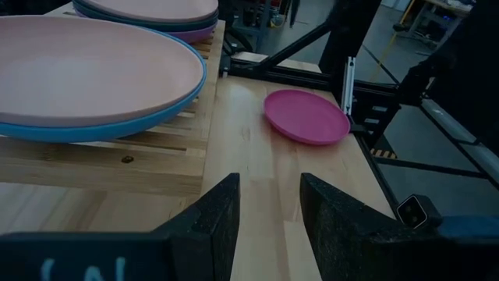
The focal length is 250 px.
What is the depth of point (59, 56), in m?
0.233
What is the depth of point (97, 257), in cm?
3.4
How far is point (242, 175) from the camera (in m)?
0.421
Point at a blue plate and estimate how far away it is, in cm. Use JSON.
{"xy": [111, 131], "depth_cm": 15.5}
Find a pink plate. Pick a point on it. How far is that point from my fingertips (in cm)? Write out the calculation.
Where the fingertips would meet: at (274, 187), depth ≈ 11.0 cm
Pink plate: at (304, 116), depth ≈ 59.4 cm
Ahead = object depth - fingertip depth = 59.4 - 11.0 = 48.4 cm
Right of the fingertips ≈ 11.4 cm
Down from the fingertips ≈ -8.2 cm
Straight-line distance = √(ahead² + right² + down²) = √(48.4² + 11.4² + (-8.2)²) = 50.4 cm
